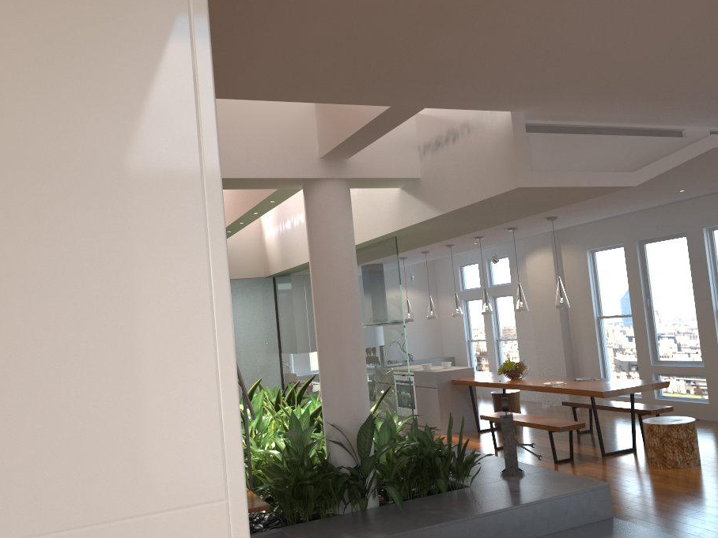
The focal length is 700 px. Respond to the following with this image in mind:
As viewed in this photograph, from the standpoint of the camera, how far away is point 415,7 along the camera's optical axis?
2.55 metres

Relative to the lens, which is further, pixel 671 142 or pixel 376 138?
pixel 671 142

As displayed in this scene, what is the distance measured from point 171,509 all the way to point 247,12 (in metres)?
1.88

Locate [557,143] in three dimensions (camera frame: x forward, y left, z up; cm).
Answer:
(428, -121, 77)

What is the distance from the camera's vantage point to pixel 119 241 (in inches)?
43.4

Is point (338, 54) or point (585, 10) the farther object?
point (338, 54)

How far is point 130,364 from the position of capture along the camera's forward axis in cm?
109

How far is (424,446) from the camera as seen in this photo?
16.1 feet

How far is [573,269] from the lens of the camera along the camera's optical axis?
1058cm

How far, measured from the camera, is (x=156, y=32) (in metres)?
1.16

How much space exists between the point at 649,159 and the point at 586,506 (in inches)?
90.4

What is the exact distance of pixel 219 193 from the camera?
3.84 ft

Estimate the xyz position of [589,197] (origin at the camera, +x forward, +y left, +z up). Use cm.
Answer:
(463, -153, 47)

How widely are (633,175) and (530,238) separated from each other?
279 inches

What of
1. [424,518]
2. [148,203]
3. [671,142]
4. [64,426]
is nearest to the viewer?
[64,426]

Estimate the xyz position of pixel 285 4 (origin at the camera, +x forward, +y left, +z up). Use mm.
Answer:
(2432, 253, 917)

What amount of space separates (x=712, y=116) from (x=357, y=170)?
2.35 m

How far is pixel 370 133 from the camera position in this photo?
4.19 meters

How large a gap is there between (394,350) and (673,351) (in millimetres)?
4910

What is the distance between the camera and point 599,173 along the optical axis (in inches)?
166

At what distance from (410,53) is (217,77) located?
84cm

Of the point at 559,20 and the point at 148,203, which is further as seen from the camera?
the point at 559,20

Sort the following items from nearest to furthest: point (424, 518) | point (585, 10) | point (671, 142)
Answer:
point (585, 10) < point (424, 518) < point (671, 142)
